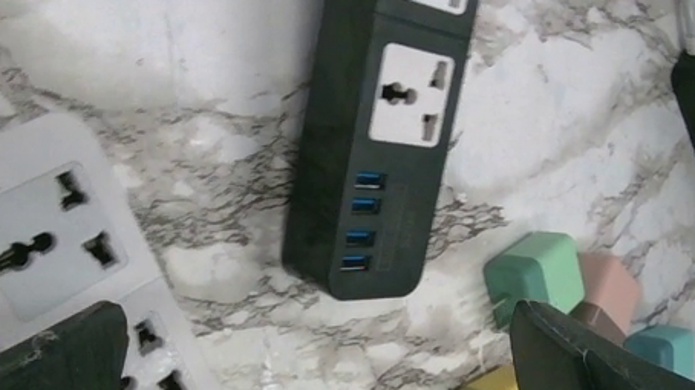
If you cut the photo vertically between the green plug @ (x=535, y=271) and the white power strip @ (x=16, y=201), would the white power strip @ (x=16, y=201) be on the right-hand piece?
no
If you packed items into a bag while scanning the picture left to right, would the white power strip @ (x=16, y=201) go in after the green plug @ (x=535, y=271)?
no
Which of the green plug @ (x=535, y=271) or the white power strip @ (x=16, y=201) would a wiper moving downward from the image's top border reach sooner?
the white power strip
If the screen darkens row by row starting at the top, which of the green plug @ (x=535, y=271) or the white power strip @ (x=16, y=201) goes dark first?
the white power strip
